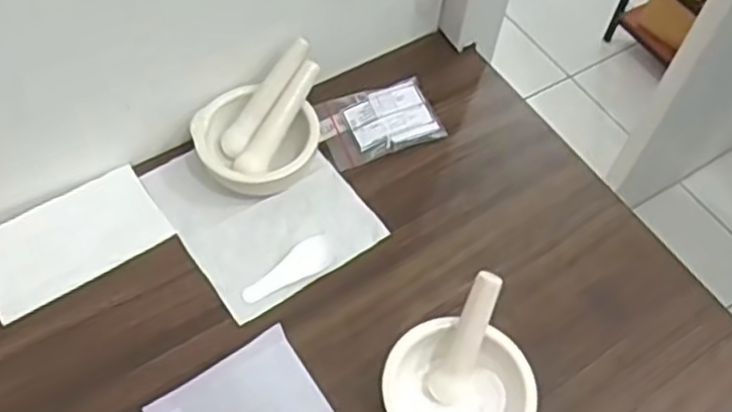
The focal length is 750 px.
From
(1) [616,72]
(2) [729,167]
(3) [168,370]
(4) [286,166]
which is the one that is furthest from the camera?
(1) [616,72]

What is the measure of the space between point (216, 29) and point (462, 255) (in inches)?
10.89

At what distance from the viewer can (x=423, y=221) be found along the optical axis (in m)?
0.616

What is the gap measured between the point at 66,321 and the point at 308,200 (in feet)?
0.677

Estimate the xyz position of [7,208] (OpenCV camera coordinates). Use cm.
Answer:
(-28.9, 0.2, 60.4)

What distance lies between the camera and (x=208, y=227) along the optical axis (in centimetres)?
60.2

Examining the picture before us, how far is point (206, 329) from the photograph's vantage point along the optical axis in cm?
55.9

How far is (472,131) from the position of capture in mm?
662

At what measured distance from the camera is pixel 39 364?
54.0 cm

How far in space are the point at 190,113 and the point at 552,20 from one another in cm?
172.5

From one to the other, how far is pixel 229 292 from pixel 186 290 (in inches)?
1.35

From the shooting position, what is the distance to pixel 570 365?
55.2 centimetres

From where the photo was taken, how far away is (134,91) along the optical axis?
2.054 feet

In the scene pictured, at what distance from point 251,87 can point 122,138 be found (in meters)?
0.117

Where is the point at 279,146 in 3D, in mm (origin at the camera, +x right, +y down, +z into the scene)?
(-70, -48, 609)

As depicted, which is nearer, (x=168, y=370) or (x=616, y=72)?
(x=168, y=370)

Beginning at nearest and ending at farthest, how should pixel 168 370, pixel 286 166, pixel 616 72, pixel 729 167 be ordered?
pixel 168 370 → pixel 286 166 → pixel 729 167 → pixel 616 72

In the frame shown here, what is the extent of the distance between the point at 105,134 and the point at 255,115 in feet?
0.419

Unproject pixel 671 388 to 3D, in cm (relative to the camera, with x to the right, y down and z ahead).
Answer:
(22.2, 13.3, 54.5)

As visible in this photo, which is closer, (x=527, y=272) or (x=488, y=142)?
(x=527, y=272)

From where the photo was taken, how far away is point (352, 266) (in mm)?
582

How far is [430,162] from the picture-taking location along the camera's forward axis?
25.64 inches

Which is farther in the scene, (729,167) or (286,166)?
(729,167)
